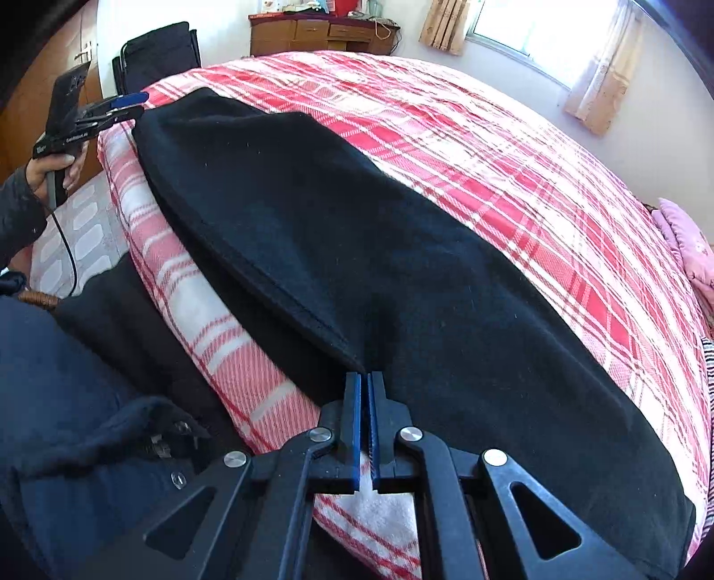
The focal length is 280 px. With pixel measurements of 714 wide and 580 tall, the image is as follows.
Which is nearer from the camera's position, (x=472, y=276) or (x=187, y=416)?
(x=187, y=416)

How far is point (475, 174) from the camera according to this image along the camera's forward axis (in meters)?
0.269

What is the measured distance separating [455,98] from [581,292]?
0.570m

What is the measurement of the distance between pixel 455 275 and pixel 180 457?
20.4cm

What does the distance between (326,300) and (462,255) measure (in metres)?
0.092

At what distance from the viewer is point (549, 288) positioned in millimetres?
190

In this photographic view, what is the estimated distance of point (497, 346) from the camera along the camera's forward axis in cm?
14.0

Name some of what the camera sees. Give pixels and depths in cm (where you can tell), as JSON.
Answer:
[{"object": "pants", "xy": [379, 250], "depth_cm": 16.4}, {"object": "black chair", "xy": [156, 54]}]

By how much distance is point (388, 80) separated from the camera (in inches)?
18.28

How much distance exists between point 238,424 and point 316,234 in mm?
123

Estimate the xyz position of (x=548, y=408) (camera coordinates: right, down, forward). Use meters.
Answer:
(0.114, 0.062, 0.129)

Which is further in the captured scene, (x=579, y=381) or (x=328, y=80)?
(x=328, y=80)

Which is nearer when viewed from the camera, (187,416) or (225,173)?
(187,416)

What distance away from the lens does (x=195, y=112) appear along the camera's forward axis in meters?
0.230

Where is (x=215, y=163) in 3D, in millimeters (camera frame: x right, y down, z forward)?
(-127, -126, 192)

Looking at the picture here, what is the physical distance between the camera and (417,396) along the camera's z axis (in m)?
0.125

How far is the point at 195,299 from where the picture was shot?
156mm

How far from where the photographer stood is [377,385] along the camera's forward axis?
10.8 centimetres
